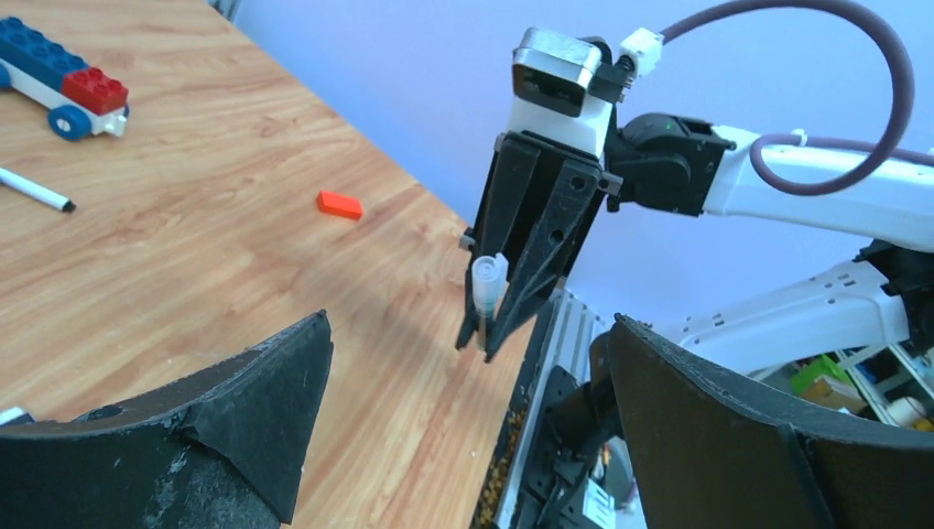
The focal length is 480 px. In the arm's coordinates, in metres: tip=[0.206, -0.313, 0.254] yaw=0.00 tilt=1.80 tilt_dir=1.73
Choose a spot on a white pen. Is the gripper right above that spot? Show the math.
White pen: pixel (33, 190)
Going straight down, the gripper lands: below the image
Offset right in the image: about -0.239 m
Offset up in the image: about 0.202 m
Image right, in the arm's axes = (cos(yaw), sin(yaw)) = (cos(0.00), sin(0.00)) = (1.000, 0.000)
Image up, in the arm's axes = (-sin(yaw), cos(yaw)) = (0.000, 1.000)
Move = offset right * image right + offset up * image up = -0.239 * (1.000, 0.000) + 0.202 * (0.000, 1.000) = (-0.239, 0.202) m
New position = tip + move = (0.206, -0.313) + (-0.239, 0.202) = (-0.033, -0.111) m
Distance to move = sqrt((-0.239)^2 + 0.202^2) = 0.313 m
Lined up (within 0.02 m)? 0.313 >= 0.02, so no
